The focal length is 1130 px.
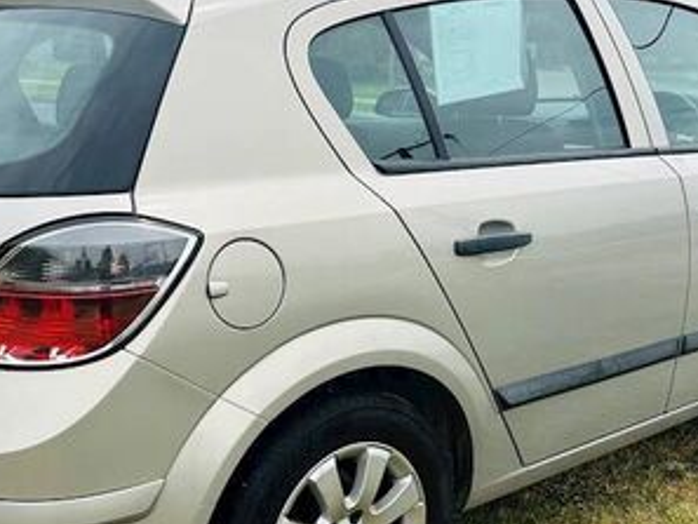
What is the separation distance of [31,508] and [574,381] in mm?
1494

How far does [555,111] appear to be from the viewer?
10.2 ft

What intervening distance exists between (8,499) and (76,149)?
69 centimetres

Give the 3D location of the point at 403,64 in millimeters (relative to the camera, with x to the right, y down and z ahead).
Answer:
(129, -470, 2730)

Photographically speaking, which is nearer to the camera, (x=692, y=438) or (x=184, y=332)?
(x=184, y=332)

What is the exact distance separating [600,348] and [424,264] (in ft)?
2.38

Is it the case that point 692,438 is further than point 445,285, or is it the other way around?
point 692,438

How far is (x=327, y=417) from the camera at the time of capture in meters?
2.39

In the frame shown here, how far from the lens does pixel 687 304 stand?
326cm

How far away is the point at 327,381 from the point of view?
2381mm

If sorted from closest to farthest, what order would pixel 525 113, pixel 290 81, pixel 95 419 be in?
1. pixel 95 419
2. pixel 290 81
3. pixel 525 113

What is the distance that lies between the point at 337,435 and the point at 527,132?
40.9 inches

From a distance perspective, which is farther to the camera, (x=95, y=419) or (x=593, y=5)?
(x=593, y=5)

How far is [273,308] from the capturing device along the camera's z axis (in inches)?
89.7

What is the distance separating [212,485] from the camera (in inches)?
86.8

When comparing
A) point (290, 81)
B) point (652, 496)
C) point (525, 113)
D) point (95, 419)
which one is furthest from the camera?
point (652, 496)

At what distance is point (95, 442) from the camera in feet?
6.85

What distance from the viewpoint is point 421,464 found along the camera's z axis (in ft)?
8.55

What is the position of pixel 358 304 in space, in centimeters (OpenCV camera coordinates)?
(2, 9, 242)

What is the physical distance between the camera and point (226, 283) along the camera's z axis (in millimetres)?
2211

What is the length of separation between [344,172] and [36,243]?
0.70 metres

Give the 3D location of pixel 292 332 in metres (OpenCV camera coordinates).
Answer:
(-0.12, 0.15, 2.31)

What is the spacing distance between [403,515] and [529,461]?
0.51 m
